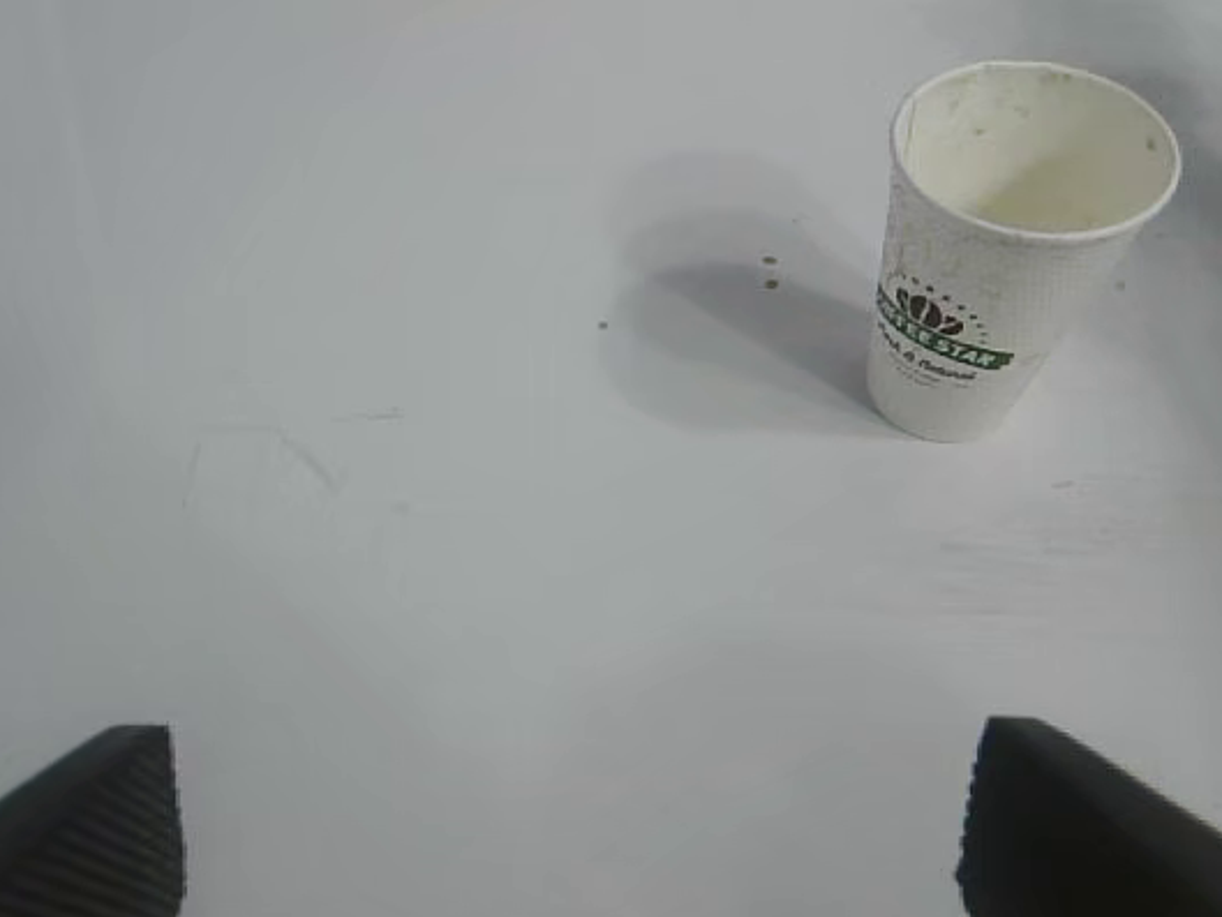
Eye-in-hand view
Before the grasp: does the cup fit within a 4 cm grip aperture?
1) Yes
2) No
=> 2
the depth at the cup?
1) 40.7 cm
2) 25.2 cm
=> 1
